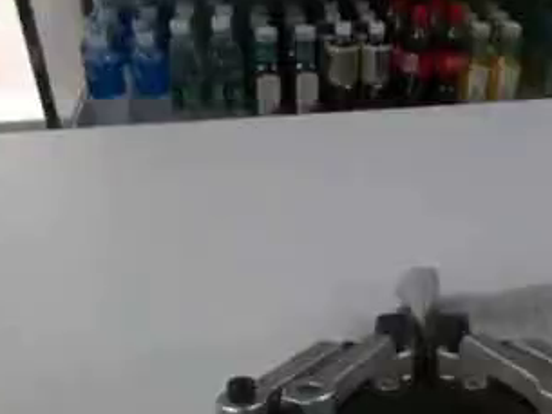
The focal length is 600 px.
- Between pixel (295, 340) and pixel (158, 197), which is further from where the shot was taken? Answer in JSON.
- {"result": "pixel (158, 197)"}
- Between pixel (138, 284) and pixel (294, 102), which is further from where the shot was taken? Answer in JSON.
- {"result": "pixel (294, 102)"}
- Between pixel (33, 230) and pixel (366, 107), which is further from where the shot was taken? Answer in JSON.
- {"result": "pixel (366, 107)"}
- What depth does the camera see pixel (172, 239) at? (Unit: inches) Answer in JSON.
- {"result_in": 11.0}
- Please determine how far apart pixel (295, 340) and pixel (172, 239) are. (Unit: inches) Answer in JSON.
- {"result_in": 3.2}
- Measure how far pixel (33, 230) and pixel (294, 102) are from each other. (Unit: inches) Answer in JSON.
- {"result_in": 37.2}
